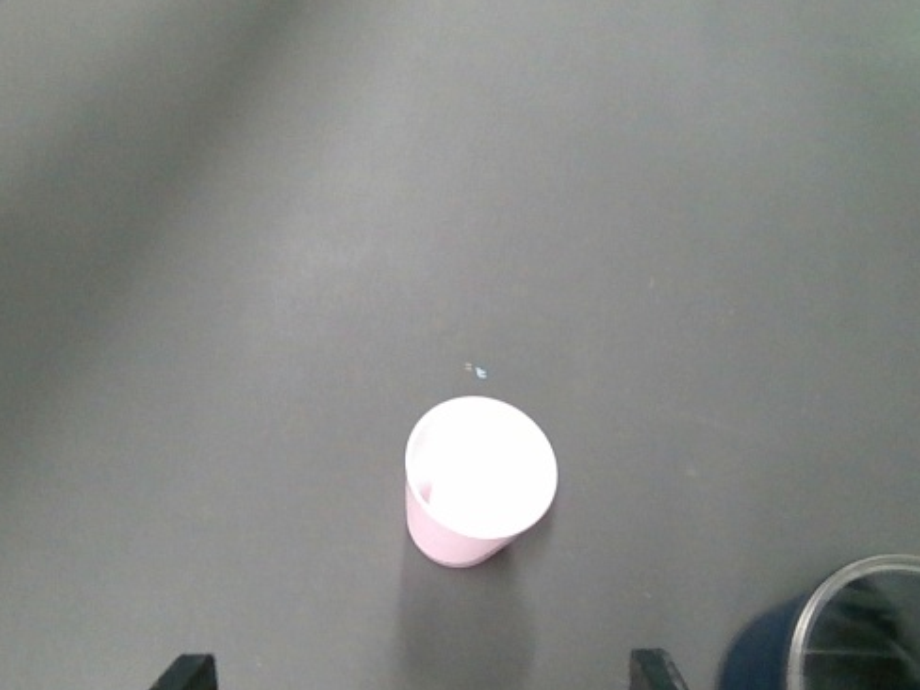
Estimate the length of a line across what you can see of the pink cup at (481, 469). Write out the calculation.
Actual size ~ 8.4 cm
Edge pixels: (481, 398), (481, 560)
Apparent size = 560 - 398 = 162 px
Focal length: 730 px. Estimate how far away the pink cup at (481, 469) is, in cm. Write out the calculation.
Distance from the camera = focal length * actual size / apparent size = 730 * 8.4 / 162 = 37.9 cm
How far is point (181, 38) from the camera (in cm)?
57.5
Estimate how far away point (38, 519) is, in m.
0.385
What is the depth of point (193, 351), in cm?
44.9
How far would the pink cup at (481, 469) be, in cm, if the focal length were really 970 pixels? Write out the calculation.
Distance from the camera = focal length * actual size / apparent size = 970 * 8.4 / 162 = 50.3 cm
